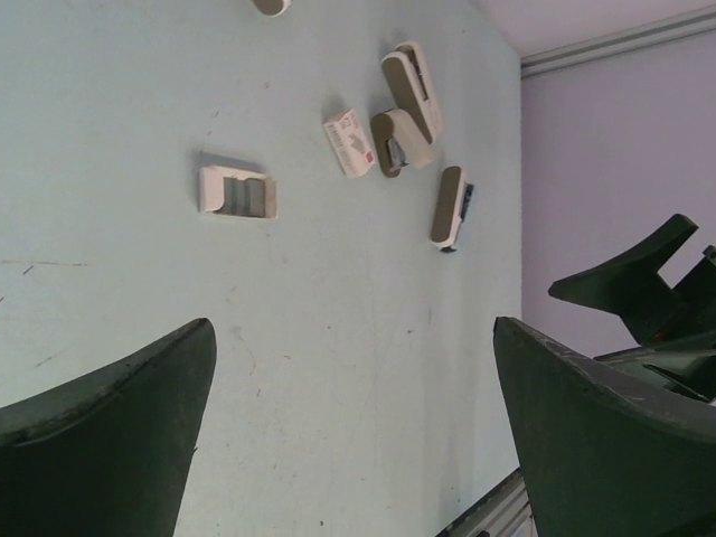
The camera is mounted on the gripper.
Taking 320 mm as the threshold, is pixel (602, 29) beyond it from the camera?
yep
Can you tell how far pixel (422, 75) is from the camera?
506 mm.
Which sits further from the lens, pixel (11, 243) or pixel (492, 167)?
Pixel (492, 167) is more distant.
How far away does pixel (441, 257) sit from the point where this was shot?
592 mm, roughly.
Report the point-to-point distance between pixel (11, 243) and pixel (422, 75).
409 mm or so.
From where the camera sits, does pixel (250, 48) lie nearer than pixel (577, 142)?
yep
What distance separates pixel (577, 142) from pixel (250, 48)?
About 650 mm.
